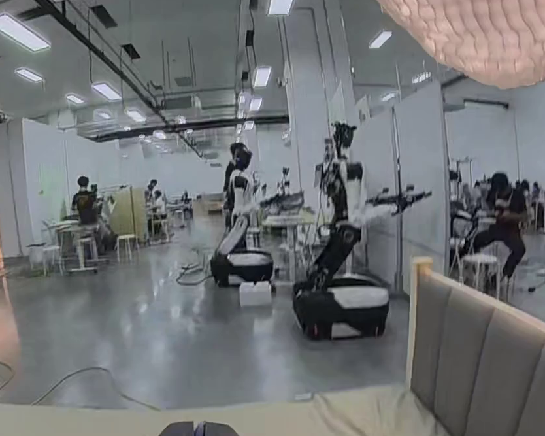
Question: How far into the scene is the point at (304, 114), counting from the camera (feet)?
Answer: 20 ft

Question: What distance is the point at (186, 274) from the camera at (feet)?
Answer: 16 ft

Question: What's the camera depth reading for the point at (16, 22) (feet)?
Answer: 10 ft

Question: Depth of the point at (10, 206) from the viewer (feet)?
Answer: 19 ft

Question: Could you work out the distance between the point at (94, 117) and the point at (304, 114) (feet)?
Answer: 14 ft

